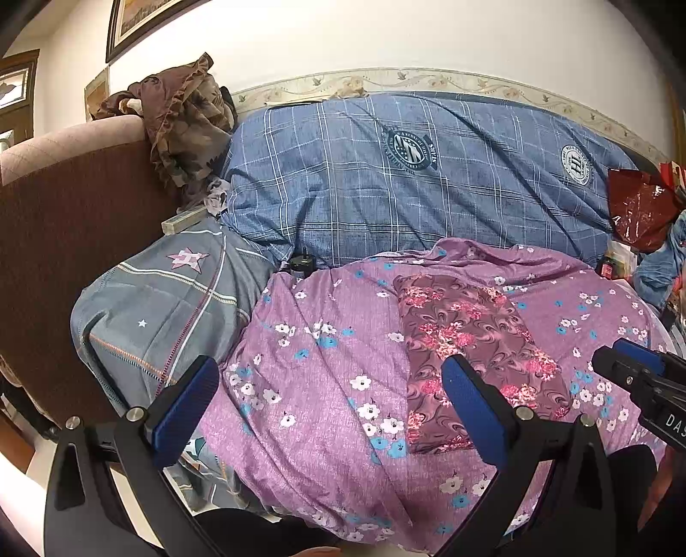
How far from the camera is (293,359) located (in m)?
0.387

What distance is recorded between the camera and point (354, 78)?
720 millimetres

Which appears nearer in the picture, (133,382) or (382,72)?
(133,382)

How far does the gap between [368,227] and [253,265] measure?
289 mm

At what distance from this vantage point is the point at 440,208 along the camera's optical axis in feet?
1.916

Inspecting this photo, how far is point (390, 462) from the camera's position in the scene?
0.246m

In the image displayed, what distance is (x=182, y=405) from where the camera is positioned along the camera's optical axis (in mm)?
74

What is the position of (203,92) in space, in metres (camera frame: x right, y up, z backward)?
(-0.375, 0.559, -0.574)

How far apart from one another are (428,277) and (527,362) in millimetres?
232

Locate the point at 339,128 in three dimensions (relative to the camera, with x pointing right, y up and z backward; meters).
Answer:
(0.026, 0.391, -0.603)

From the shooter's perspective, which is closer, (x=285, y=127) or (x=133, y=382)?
(x=133, y=382)

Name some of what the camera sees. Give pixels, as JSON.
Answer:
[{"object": "red bag", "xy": [639, 214]}]

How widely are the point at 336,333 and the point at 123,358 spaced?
1.158 ft

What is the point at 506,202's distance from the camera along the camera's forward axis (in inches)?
21.33

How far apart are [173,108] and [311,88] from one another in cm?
49.3

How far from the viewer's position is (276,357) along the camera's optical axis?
15.61 inches

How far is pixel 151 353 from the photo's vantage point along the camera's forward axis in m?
0.323

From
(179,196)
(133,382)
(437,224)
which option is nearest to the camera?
(133,382)
